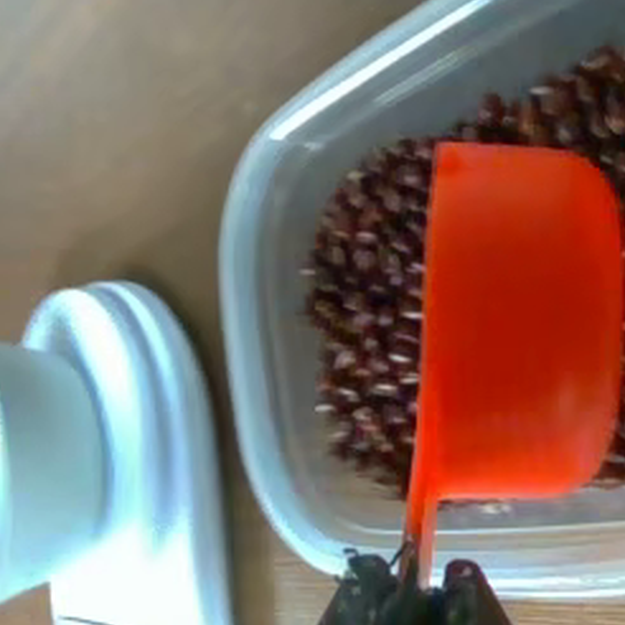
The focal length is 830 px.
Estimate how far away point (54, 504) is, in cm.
32.6
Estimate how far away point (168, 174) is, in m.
0.40
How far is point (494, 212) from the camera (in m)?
0.11
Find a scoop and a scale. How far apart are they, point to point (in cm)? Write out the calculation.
Scoop: pixel (524, 222), depth ≈ 11.2 cm
Scale: pixel (141, 595), depth ≈ 36.5 cm
Offset in the image plane ≈ 20.0 cm
Depth offset = 36.5 - 11.2 = 25.3 cm
Distance = √(offset in the image plane² + depth offset²) = √(20.0² + 25.3²) = 32.3 cm
